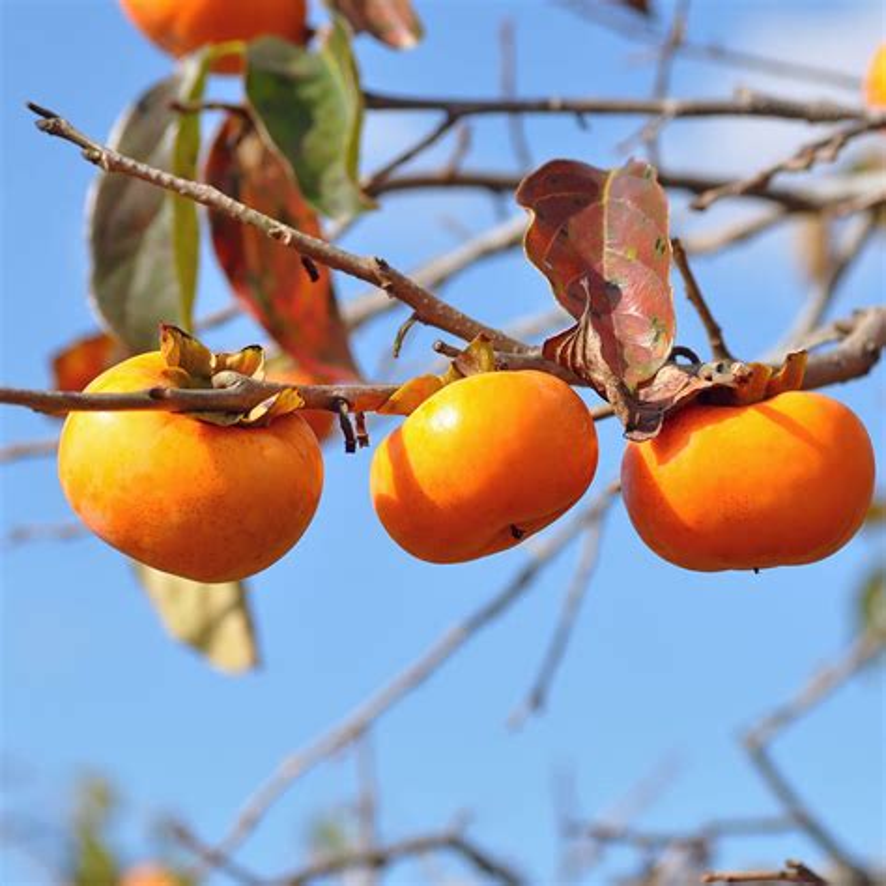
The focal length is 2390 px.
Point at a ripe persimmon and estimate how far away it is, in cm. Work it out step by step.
Position in the image: (189, 481)
Edges: (60, 442), (311, 518)
Size in pixels = √((311 - 60)² + (518 - 442)²) = 262 px
Actual size ≈ 7.3 cm
Distance from the camera = focal length × actual size / size in pixels = 2390 × 7.3 / 262 = 66.6 cm
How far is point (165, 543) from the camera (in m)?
0.667
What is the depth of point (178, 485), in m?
0.662
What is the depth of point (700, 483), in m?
0.683
